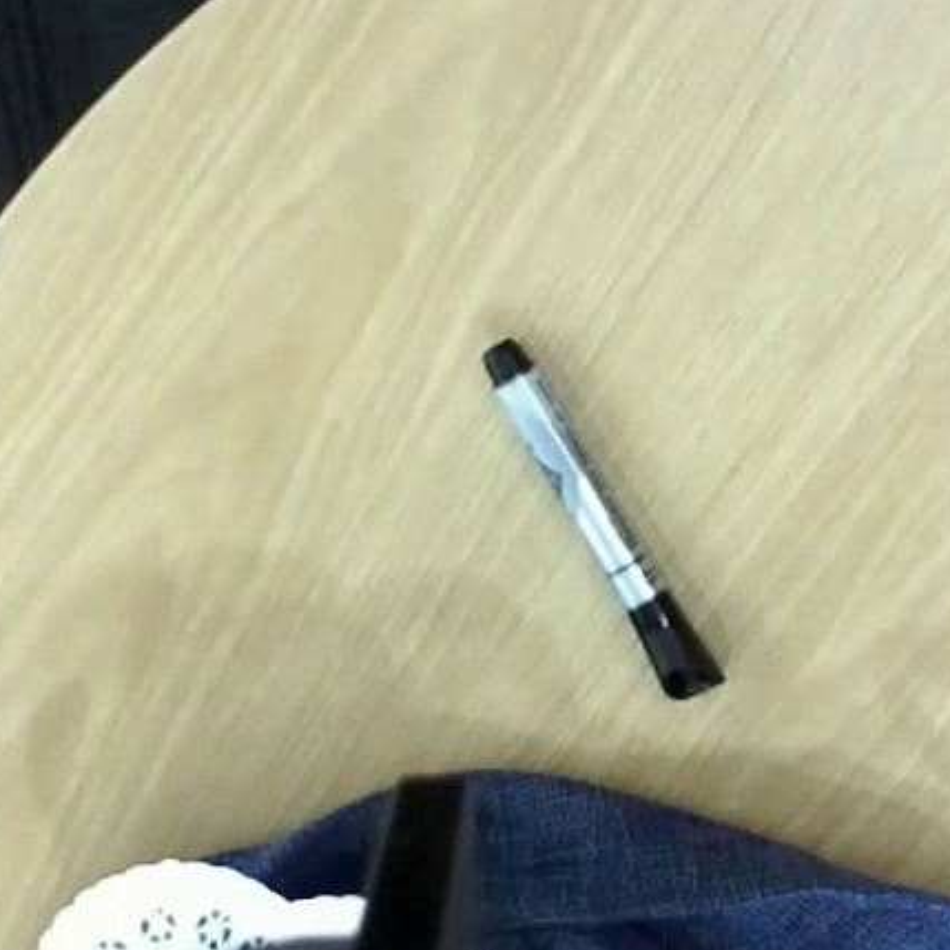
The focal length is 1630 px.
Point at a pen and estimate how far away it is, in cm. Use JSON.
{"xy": [680, 656], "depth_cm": 54.9}
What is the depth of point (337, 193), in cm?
53.4
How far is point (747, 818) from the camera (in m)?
0.578
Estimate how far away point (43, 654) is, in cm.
58.6
